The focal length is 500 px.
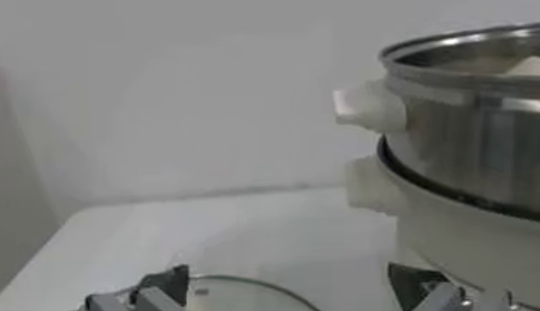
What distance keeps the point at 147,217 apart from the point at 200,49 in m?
0.238

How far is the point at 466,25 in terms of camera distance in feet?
2.126

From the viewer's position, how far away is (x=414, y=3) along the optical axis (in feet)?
2.112

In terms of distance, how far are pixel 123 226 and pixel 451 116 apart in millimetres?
490

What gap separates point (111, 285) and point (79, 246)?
0.116 metres

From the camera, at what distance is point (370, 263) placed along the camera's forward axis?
0.513 metres

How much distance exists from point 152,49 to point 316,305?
0.409 metres

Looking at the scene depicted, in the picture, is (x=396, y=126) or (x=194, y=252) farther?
(x=194, y=252)

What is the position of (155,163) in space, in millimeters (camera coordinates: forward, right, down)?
(722, -167, 11)

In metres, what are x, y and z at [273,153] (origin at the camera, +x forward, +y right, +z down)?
(0.714, 0.005, -0.002)

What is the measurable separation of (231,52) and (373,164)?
0.347 m

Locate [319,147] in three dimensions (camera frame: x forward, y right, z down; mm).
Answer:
(709, 69, -11)

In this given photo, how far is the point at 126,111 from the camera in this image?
2.297 ft

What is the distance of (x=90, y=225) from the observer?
0.665 metres

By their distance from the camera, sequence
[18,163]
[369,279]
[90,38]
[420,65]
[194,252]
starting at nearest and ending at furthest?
[420,65] → [369,279] → [194,252] → [90,38] → [18,163]

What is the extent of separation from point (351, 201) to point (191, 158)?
40.0 centimetres

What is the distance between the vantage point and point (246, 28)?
661 mm

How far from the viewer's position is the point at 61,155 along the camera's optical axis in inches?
28.44

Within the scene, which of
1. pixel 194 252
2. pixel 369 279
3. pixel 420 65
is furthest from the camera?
pixel 194 252

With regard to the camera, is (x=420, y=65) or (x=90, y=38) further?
(x=90, y=38)

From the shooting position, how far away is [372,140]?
70.3 cm

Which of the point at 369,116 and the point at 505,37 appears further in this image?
the point at 505,37

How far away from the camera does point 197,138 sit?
2.330ft
